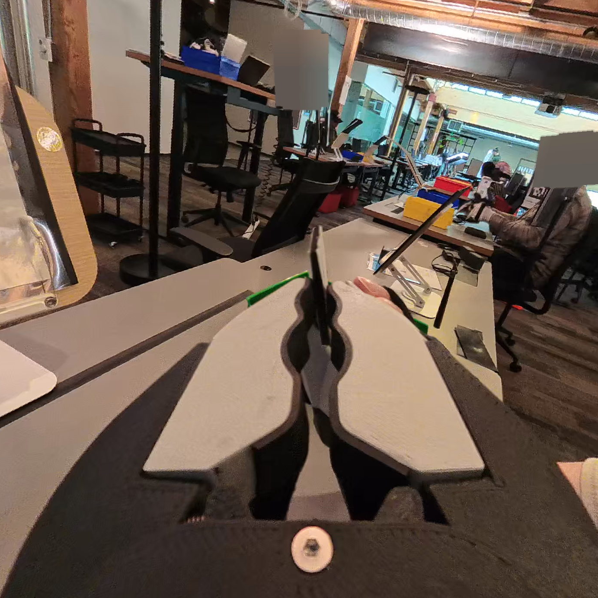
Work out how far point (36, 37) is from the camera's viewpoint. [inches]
approximately 147.3 inches
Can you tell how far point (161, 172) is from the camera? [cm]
approximately 491.2 centimetres
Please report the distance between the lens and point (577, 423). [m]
approximately 1.814 metres
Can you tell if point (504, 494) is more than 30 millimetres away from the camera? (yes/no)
yes
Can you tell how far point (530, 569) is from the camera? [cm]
approximately 4.7 centimetres
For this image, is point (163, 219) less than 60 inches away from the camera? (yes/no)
no
